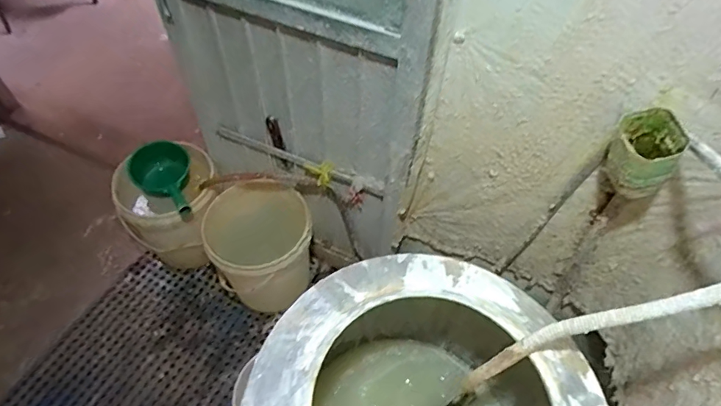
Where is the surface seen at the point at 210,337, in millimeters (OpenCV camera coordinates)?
(-531, 476, 1595)

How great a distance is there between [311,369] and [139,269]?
4.679 ft

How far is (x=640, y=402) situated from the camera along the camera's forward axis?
104.8 cm

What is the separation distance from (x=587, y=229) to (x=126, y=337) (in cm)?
152.4

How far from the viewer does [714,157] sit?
65.7 centimetres

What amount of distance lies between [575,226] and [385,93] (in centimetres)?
55.3

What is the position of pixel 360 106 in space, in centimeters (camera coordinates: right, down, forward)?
(-0.1, -22.9, 106.6)

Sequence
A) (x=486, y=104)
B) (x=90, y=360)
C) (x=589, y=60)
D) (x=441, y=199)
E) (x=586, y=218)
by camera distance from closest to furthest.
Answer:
(x=589, y=60) < (x=486, y=104) < (x=586, y=218) < (x=441, y=199) < (x=90, y=360)

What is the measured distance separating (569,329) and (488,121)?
1.658 feet

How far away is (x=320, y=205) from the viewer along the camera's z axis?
62.09 inches

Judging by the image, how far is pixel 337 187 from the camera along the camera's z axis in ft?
4.322

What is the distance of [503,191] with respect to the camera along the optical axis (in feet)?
3.586

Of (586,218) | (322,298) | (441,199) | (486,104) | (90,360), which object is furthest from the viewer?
(90,360)

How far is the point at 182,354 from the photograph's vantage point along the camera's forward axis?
61.08 inches

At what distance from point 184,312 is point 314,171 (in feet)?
2.578

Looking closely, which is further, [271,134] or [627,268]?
[271,134]

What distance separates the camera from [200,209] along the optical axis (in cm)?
144.5

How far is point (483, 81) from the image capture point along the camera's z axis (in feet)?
2.855

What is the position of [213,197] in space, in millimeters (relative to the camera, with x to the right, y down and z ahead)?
(-471, -18, 1443)

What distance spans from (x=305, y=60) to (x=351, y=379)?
0.710 m

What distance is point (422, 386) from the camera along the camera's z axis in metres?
0.907

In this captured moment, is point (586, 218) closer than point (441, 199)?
Yes

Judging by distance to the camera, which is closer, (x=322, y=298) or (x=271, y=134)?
(x=322, y=298)
